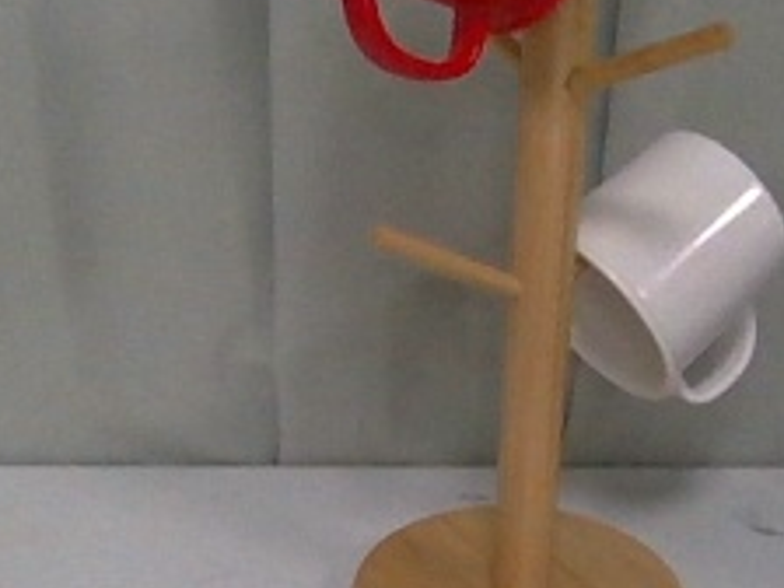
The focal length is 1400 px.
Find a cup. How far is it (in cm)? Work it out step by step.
Pixel: (680, 236)
Edge pixels: (631, 393), (712, 140)
Span in the image = sqrt((712 - 631)^2 + (393 - 140)^2) = 266 px
Real span ≈ 9.0 cm
Depth = focal length * real span / span in the image = 1400 * 9.0 / 266 = 47.4 cm
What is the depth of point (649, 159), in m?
0.47
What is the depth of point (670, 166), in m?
0.46
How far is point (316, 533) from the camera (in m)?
0.57
